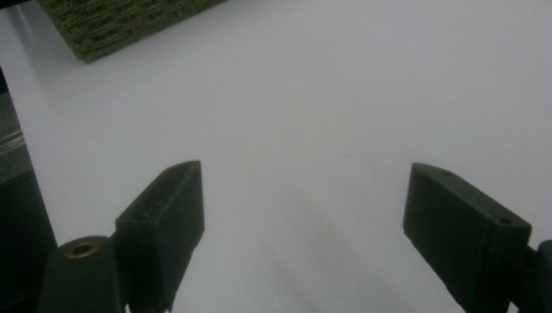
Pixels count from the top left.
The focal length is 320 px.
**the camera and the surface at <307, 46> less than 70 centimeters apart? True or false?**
true

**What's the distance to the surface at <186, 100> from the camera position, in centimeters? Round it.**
28 centimeters

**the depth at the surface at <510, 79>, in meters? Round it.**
0.27 meters

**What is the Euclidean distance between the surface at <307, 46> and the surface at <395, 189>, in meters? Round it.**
0.18 meters

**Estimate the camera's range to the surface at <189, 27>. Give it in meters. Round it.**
0.36 meters

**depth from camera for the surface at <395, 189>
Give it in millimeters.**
213 millimeters

